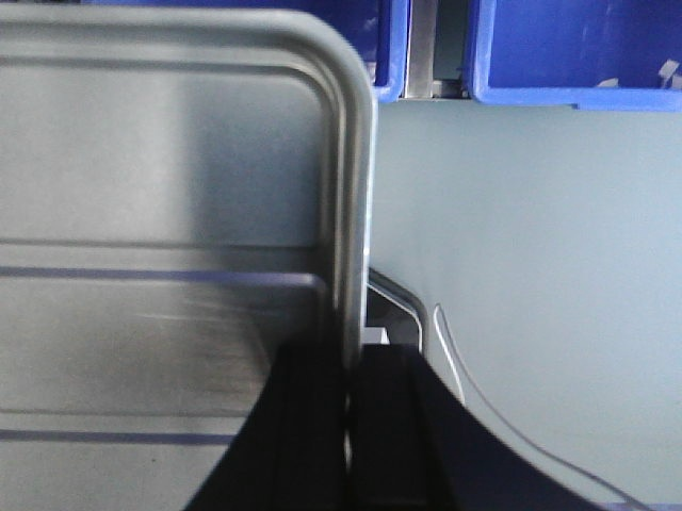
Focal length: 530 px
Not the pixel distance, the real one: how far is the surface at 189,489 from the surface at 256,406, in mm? 68 mm
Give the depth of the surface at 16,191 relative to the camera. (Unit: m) 0.114 m
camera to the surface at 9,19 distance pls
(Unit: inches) 4.1 in
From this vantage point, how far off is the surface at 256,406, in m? 0.092 m
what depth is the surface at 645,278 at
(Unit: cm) 98.4 cm
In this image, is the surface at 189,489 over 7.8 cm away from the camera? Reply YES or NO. YES
